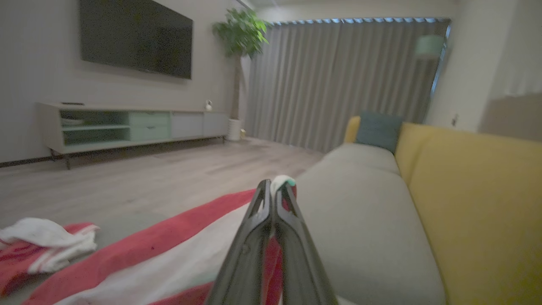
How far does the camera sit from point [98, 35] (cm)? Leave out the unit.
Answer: 179.9
